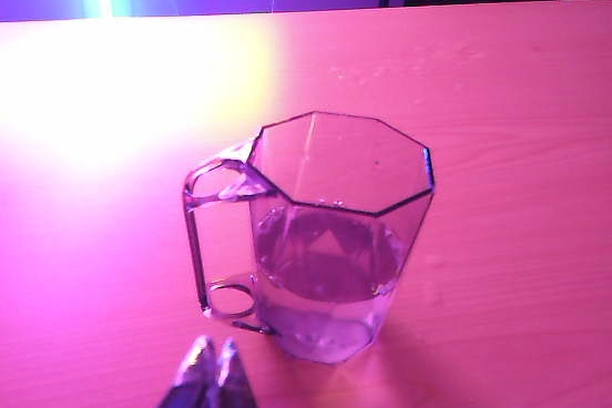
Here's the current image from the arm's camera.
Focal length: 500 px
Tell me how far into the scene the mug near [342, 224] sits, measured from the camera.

The depth of the mug near [342, 224] is 186 millimeters.

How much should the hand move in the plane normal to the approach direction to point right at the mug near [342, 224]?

The in-plane displacement from the gripper axis to the mug near [342, 224] amounts to 36 millimeters right and 32 millimeters down.

